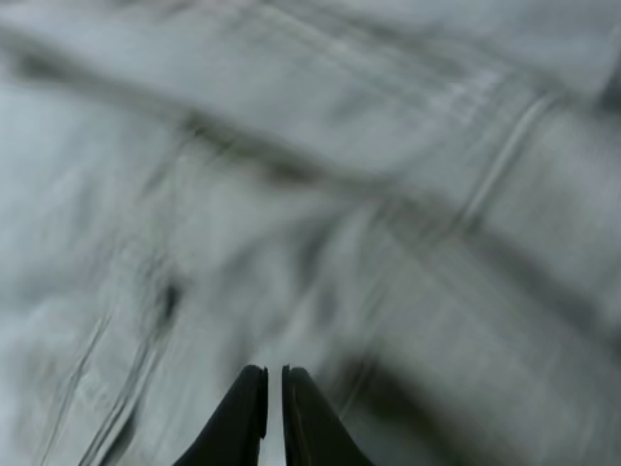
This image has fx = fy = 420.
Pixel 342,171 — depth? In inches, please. 5 in.
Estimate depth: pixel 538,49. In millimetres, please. 92 mm.
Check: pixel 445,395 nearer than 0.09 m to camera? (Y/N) N.
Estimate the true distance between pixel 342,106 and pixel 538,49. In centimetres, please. 4 cm.
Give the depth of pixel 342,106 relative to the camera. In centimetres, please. 11 cm.
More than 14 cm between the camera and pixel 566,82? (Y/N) N.
